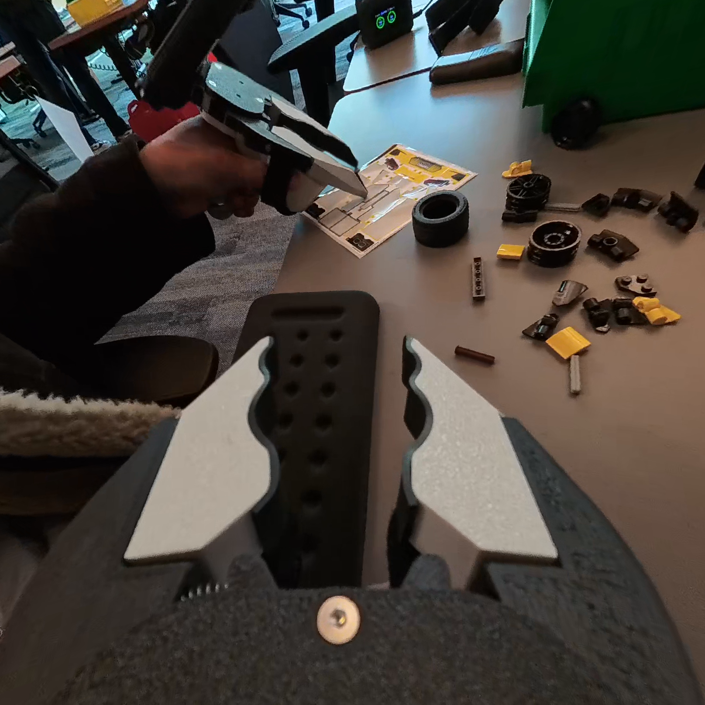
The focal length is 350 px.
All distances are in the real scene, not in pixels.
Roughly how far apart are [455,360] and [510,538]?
0.560 ft

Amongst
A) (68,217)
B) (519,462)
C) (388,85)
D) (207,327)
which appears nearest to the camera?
(519,462)

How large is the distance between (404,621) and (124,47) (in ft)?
13.520

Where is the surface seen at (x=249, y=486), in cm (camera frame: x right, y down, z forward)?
(-2.2, 2.9, 7.1)

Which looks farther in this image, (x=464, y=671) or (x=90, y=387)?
(x=90, y=387)

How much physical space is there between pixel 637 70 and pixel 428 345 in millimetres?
268

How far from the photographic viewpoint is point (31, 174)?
5.221 feet

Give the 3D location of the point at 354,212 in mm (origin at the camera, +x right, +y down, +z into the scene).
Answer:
(2, -133, 353)

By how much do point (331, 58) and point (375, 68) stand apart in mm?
467

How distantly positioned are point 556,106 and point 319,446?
0.345 m

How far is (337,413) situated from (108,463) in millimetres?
142

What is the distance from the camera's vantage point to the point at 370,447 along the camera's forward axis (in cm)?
20.6

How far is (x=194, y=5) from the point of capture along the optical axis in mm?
258

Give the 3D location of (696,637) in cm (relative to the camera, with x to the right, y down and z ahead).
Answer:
(12.9, 10.8, 12.7)

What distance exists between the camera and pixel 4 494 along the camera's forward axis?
178 millimetres

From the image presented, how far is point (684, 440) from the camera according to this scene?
16.7 cm

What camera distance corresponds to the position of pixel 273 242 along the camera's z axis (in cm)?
163.4

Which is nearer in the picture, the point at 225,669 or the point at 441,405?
the point at 225,669

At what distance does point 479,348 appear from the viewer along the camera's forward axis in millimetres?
226

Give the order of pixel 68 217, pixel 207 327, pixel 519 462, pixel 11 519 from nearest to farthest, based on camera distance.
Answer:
pixel 519 462
pixel 11 519
pixel 68 217
pixel 207 327

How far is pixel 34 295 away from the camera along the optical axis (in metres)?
0.320

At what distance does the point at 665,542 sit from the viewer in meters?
0.146

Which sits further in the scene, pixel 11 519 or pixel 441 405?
pixel 11 519
